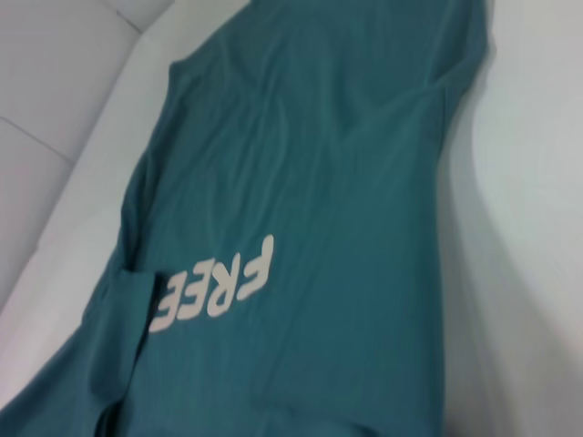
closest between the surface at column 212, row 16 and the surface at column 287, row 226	surface at column 287, row 226
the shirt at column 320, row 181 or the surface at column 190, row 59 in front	shirt at column 320, row 181
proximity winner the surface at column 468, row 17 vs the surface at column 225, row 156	surface at column 468, row 17
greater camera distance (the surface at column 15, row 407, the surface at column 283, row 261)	surface at column 15, row 407
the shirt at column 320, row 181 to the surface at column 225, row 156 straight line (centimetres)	18.9
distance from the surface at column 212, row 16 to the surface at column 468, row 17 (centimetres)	61.8
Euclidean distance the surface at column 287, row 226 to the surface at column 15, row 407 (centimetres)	35.0
